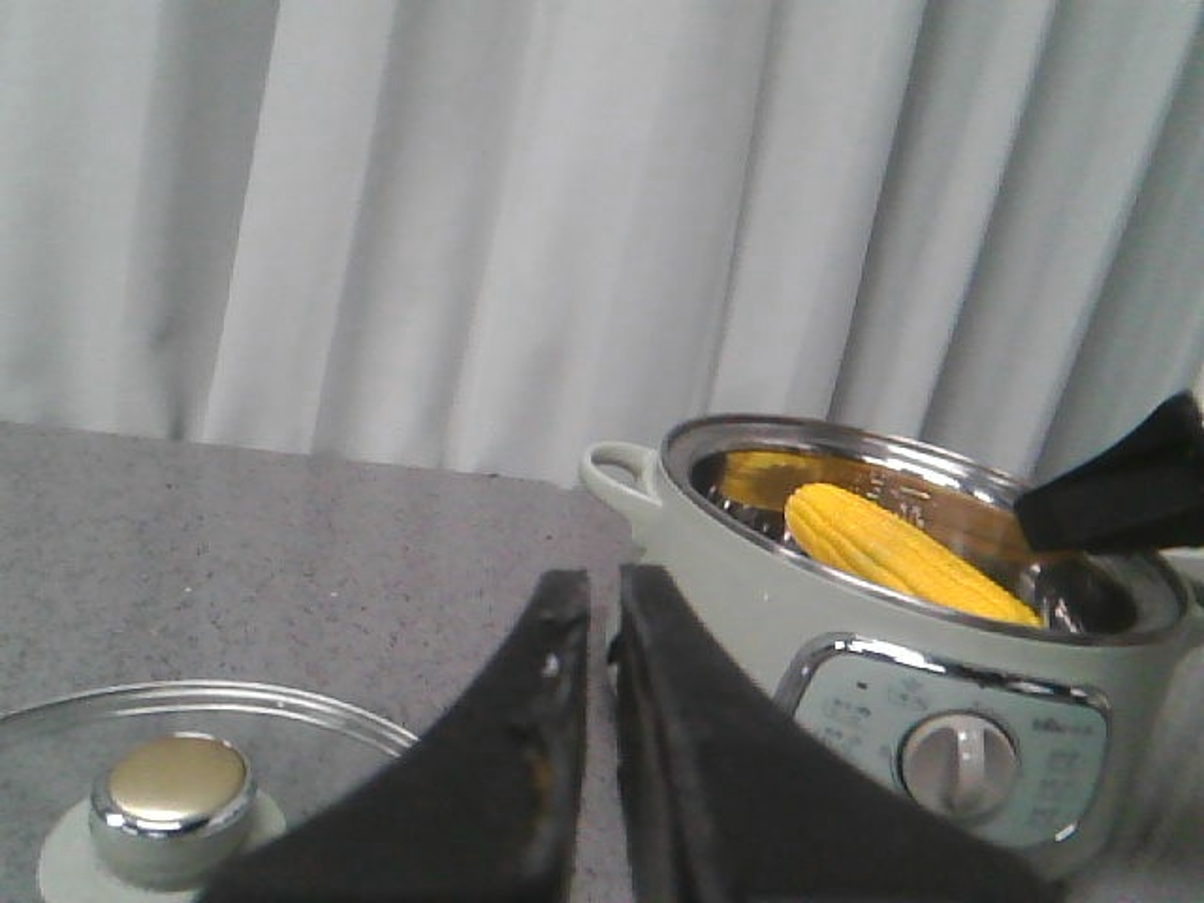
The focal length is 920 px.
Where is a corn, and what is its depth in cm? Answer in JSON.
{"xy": [851, 535], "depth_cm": 48.0}
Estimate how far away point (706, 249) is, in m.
0.69
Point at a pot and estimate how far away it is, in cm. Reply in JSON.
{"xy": [1013, 728], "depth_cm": 33.2}
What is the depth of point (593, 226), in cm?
67.6
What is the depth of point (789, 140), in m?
0.70
